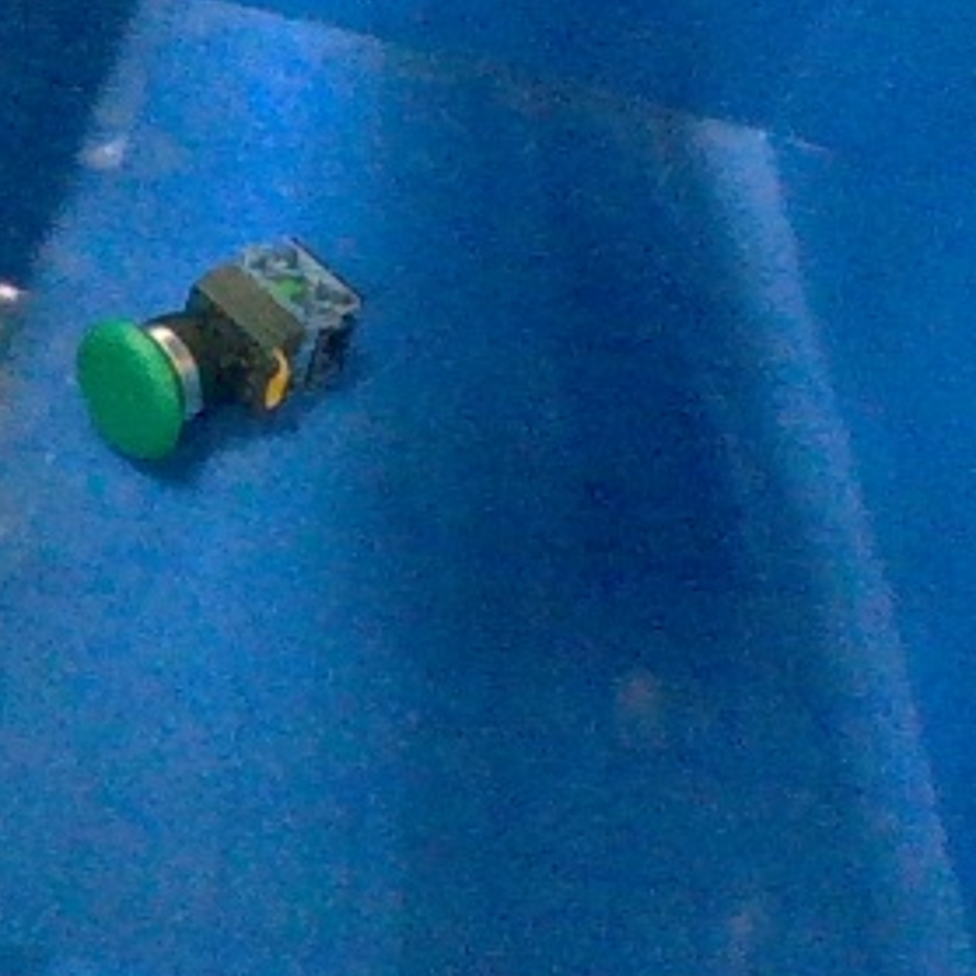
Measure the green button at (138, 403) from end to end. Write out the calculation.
Real span ≈ 3.8 cm
Edge pixels: (98, 323), (163, 452)
Span in pixels = √((163 - 98)² + (452 - 323)²) = 144 px
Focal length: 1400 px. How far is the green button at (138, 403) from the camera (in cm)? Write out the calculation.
Distance from the camera = focal length × real span / span in pixels = 1400 × 3.8 / 144 = 36.9 cm
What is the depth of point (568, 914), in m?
0.32
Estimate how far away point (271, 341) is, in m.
0.38
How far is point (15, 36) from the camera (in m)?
0.50
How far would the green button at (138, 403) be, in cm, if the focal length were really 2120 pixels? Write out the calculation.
Distance from the camera = focal length × real span / span in pixels = 2120 × 3.8 / 144 = 55.9 cm
